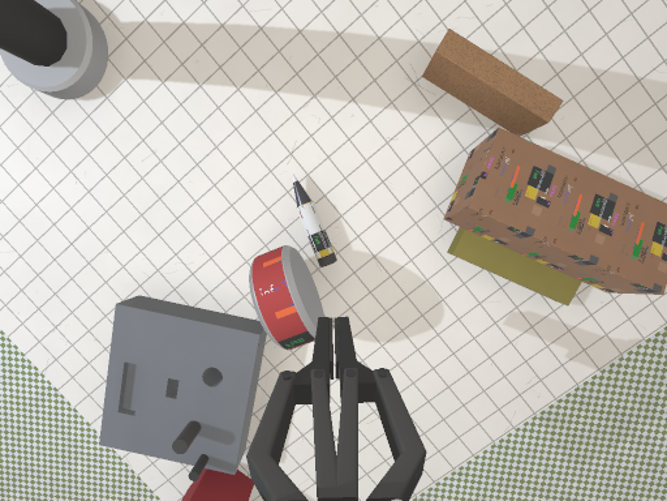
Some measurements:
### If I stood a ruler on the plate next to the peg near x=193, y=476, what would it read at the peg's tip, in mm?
20

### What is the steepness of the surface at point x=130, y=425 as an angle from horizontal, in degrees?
0

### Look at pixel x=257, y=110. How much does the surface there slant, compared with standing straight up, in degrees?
90

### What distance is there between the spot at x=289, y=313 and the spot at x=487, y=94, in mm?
239

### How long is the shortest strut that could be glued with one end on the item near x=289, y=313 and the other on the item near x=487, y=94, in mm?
194

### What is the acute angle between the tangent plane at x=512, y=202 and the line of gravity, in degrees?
76

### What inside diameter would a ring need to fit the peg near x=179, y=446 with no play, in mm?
14

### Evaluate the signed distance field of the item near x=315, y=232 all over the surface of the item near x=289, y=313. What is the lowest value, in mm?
12

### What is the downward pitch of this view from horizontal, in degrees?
83

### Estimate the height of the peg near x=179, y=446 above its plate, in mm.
24

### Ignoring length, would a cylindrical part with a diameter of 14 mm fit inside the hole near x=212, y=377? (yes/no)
yes

